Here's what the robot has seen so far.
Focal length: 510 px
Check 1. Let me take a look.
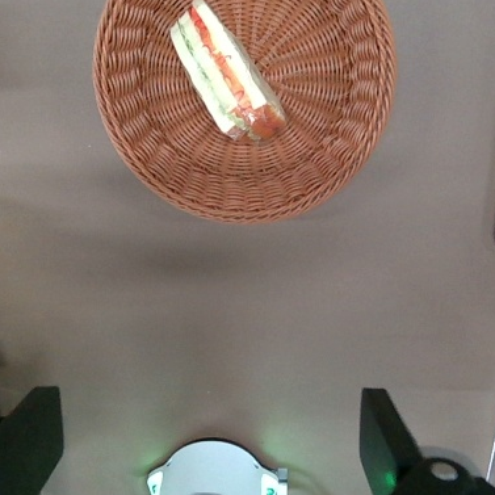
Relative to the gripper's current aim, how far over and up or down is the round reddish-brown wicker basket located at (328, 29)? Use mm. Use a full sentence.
Aiming the tool tip at the round reddish-brown wicker basket located at (328, 29) without moving forward requires 91 millimetres right and 196 millimetres up.
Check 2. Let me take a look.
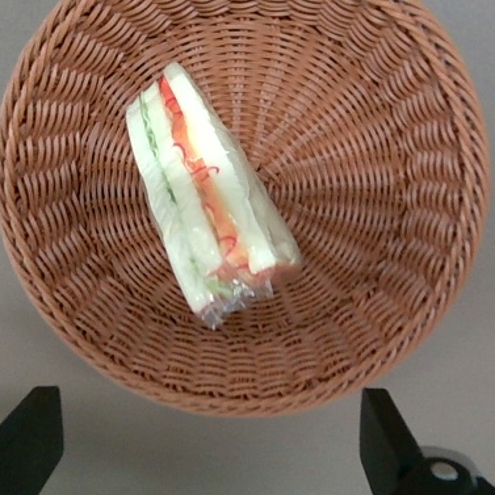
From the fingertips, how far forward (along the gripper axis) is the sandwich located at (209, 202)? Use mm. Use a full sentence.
Along the tool axis, the sandwich located at (209, 202) sits beyond the tool tip by 96 millimetres.
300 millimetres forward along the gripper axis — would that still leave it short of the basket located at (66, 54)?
No.
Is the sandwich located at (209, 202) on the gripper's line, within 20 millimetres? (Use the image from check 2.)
No.
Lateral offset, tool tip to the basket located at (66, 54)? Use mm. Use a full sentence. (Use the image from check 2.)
Lining my fingers up with the basket located at (66, 54) takes a sideways move of 94 millimetres left.
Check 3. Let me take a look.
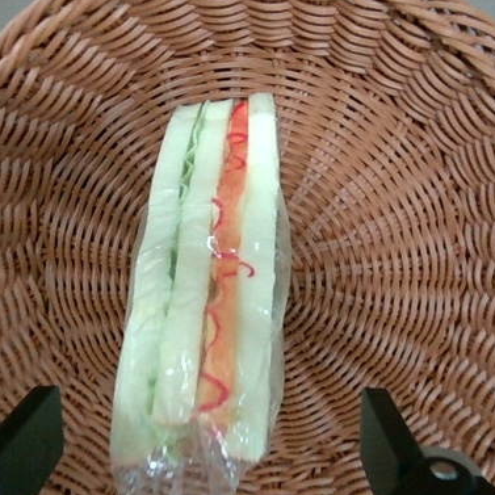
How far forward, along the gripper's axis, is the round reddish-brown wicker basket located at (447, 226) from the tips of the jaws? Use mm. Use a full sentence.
The axial distance from the jaws to the round reddish-brown wicker basket located at (447, 226) is 93 millimetres.
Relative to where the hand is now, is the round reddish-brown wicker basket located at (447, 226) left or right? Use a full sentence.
In the photo, the round reddish-brown wicker basket located at (447, 226) is found to the right of the gripper.
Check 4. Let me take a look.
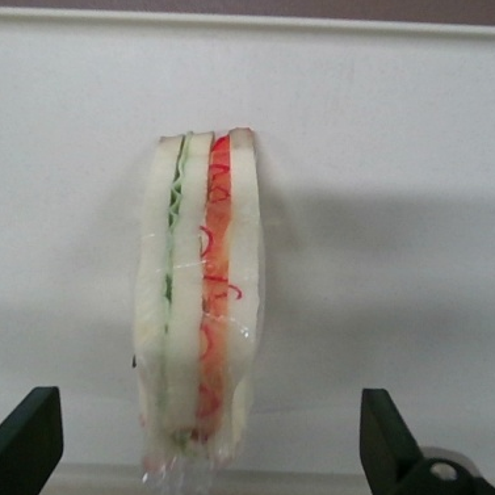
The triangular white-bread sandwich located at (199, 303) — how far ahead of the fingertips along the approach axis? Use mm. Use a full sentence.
The triangular white-bread sandwich located at (199, 303) lies ahead of the gripper tips, along the gripper axis, by 38 millimetres.
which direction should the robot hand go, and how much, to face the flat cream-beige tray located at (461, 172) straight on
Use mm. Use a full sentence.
The in-plane displacement between the gripper axis and the flat cream-beige tray located at (461, 172) amounts to 117 millimetres right and 66 millimetres up.
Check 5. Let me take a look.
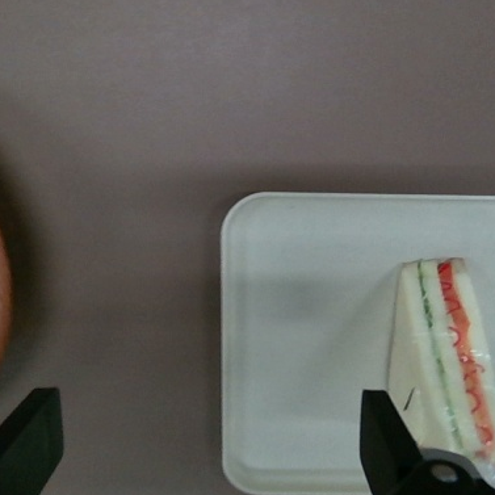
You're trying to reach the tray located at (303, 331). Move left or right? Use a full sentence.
The side of the gripper that the tray located at (303, 331) is on is the right.
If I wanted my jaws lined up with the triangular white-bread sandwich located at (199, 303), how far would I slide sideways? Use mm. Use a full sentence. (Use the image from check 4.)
Taken left-right from the claw, the triangular white-bread sandwich located at (199, 303) is located 8 millimetres left.
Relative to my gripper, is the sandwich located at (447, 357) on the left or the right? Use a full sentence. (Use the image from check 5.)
To center on the sandwich located at (447, 357), the arm must translate right.
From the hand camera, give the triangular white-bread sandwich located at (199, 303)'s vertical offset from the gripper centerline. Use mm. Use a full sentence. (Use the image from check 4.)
Relative to where the jaws point in the wrist view, the triangular white-bread sandwich located at (199, 303) is 19 millimetres up.
